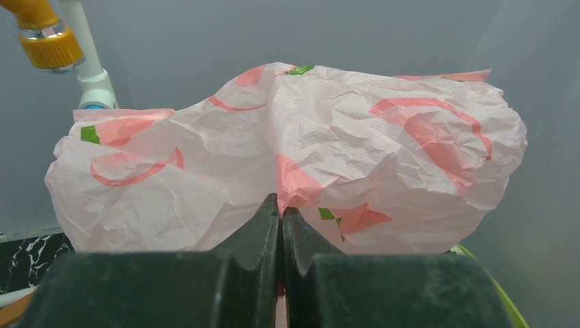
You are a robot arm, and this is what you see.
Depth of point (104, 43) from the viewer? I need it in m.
0.479 m
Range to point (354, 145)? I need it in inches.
5.3 in
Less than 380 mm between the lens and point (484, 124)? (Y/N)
Y
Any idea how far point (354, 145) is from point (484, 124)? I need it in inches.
3.1 in
